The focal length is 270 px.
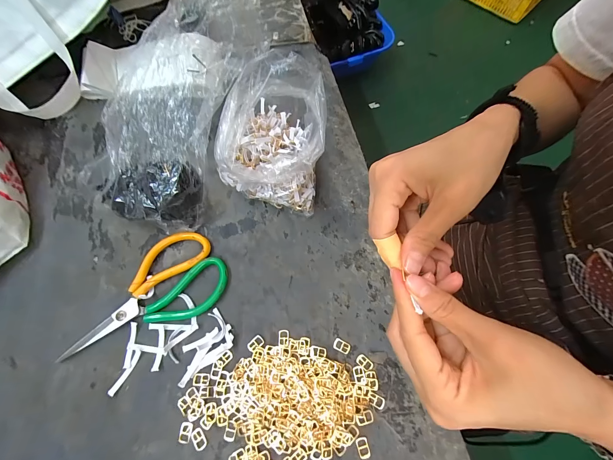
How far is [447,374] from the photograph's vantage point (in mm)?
151

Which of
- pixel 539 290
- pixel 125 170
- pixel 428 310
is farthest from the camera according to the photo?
pixel 125 170

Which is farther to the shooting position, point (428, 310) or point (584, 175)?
point (584, 175)

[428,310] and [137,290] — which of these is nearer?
[428,310]

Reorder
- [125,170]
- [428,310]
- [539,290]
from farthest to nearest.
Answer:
1. [125,170]
2. [539,290]
3. [428,310]

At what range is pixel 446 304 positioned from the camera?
0.16 meters

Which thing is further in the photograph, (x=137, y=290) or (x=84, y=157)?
(x=84, y=157)

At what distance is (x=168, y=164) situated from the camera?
0.30 meters

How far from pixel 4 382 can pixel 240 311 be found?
0.26 m

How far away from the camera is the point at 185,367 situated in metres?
0.29

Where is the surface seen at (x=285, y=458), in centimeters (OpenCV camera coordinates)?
(-2.1, 22.7, 26.5)

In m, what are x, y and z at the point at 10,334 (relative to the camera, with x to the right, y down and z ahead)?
(-0.337, 0.119, 0.304)

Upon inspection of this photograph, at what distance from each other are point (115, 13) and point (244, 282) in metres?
0.51

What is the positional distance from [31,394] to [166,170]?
0.911ft

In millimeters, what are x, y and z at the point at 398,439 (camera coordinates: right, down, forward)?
(95, 215, 274)

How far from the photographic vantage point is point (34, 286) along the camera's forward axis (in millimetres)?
322

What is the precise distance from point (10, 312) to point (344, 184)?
43.8 cm

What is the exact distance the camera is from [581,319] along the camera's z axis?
0.24 meters

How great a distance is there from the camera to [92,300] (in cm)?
31.6

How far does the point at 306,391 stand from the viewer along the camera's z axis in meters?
0.28

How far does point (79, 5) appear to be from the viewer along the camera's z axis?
13.77 inches

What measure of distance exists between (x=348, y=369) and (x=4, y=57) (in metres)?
0.58

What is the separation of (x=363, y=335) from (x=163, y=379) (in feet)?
0.74
